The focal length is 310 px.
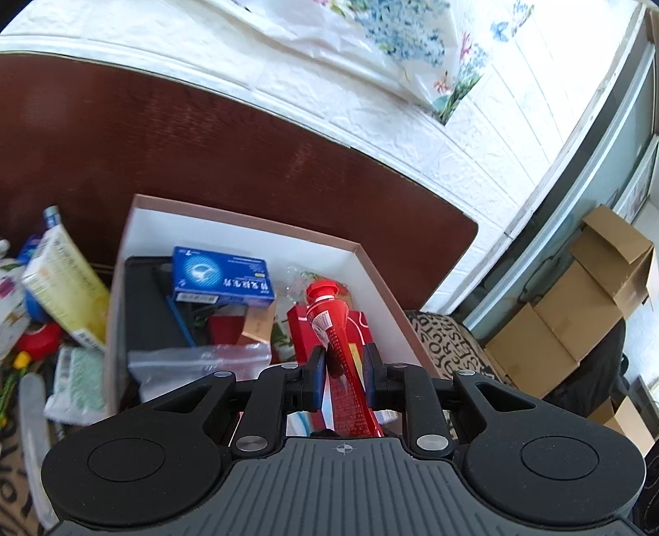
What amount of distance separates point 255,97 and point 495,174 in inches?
19.31

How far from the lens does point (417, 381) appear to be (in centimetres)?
8.8

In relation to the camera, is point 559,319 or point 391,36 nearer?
point 391,36

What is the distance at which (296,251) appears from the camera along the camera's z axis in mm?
389

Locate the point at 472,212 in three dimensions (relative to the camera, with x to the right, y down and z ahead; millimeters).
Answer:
(280, -144, 605)

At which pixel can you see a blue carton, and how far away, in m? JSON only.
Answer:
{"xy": [223, 276], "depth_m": 0.299}

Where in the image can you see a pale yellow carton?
[62, 285]

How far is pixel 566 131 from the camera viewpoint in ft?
1.823

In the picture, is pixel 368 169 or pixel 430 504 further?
pixel 368 169

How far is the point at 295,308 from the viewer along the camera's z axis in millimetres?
312

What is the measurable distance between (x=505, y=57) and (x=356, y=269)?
0.437 m

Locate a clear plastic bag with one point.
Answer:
[198,363]

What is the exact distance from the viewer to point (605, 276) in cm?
84.2

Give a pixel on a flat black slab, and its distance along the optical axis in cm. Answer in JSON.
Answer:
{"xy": [153, 309], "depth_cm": 25.0}

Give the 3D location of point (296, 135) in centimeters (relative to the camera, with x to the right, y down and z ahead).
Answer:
(-4.9, -15.6, 30.2)

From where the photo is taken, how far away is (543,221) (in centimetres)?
81.2

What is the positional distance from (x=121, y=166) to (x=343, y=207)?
27.5 centimetres

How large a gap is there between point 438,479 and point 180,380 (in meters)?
0.203

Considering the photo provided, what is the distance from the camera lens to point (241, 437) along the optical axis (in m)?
0.062

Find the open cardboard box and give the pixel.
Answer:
(373,264)

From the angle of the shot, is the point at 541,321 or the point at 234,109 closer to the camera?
the point at 234,109

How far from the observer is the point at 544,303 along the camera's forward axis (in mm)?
1076
